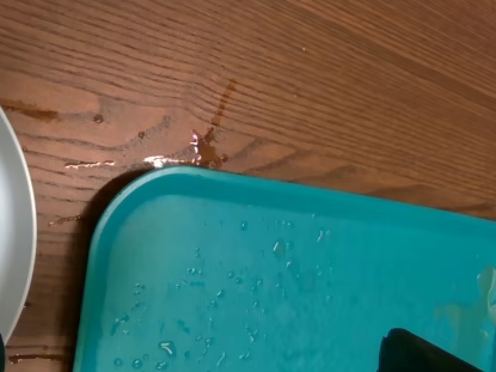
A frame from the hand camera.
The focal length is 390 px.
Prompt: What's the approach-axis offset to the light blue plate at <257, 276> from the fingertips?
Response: roughly 5.1 in

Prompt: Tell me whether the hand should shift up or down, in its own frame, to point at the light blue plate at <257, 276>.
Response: down

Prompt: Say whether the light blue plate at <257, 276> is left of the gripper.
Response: no

